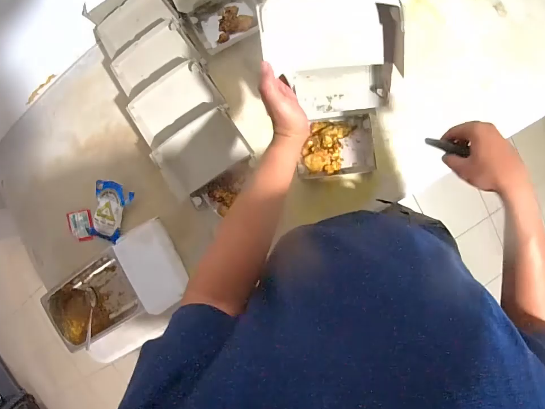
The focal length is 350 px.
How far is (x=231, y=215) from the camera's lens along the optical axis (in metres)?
0.449

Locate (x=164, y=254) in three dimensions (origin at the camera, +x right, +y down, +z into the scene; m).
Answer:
(-0.224, 0.099, 0.682)

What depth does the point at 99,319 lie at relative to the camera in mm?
793

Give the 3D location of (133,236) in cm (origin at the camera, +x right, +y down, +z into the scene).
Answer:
(-29.2, 6.1, 68.1)

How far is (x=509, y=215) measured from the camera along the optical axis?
0.350 metres

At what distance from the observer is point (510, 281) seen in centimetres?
35.0

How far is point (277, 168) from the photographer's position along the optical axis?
455 millimetres

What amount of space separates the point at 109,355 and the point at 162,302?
0.300 m

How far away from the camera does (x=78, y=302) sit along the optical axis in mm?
784

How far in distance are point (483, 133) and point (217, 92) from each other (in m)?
0.520

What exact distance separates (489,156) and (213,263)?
14.43 inches

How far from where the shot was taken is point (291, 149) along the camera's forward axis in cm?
47.1

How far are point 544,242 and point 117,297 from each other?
34.81 inches

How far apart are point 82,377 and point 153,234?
151.5 centimetres

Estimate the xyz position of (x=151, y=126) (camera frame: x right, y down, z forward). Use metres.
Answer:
(-0.265, -0.174, 0.716)

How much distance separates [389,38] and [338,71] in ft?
0.528

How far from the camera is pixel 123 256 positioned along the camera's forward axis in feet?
2.237

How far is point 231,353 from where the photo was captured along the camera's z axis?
30.0cm
